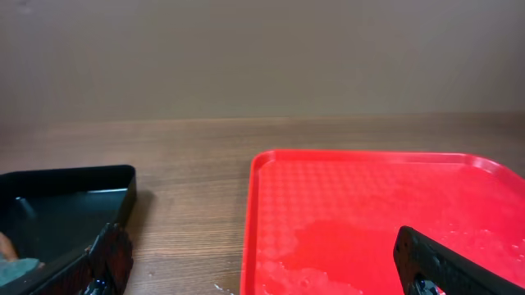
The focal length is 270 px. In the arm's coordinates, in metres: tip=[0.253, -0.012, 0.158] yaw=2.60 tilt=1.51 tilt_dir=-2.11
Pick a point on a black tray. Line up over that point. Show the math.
Black tray: at (57, 204)
Going straight down, the gripper lands: below the image
Offset right in the image ≈ -0.274 m
Offset up in the image ≈ 0.203 m
Image right, in the arm's axes = (cos(yaw), sin(yaw)) = (cos(2.60), sin(2.60)) = (-0.857, 0.516)
Image up, in the arm's axes = (-sin(yaw), cos(yaw)) = (-0.516, -0.857)
Move = offset right * image right + offset up * image up = -0.274 * (-0.857, 0.516) + 0.203 * (-0.516, -0.857) = (0.130, -0.315) m
Goal = tip + move = (0.253, -0.012) + (0.130, -0.315) = (0.383, -0.327) m
Distance to move = sqrt(0.130^2 + (-0.315)^2) = 0.341 m
Lined up already (within 0.02 m)? 0.341 >= 0.02, so no
